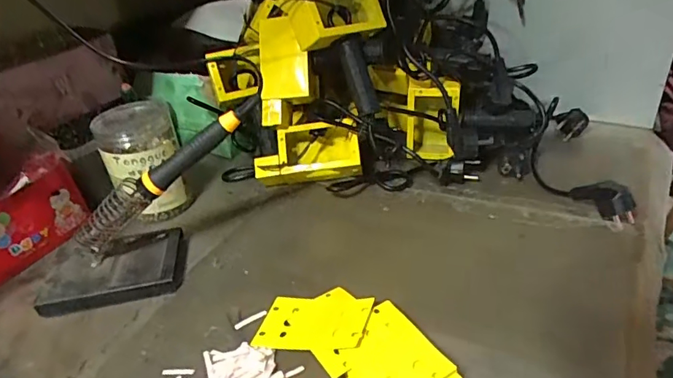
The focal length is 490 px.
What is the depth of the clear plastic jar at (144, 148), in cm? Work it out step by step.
Endpoints: (125, 103), (160, 220)
Physical size ≈ 14.7 cm
Size in the image = √((160 - 125)² + (220 - 103)²) = 122 px
Depth = focal length · physical size / size in the image = 490 · 14.7 / 122 = 59.0 cm
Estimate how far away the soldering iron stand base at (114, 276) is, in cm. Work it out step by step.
Endpoints: (37, 294), (185, 264)
Physical size ≈ 15.6 cm
Size in the image = √((185 - 37)² + (294 - 264)²) = 151 px
Depth = focal length · physical size / size in the image = 490 · 15.6 / 151 = 50.6 cm
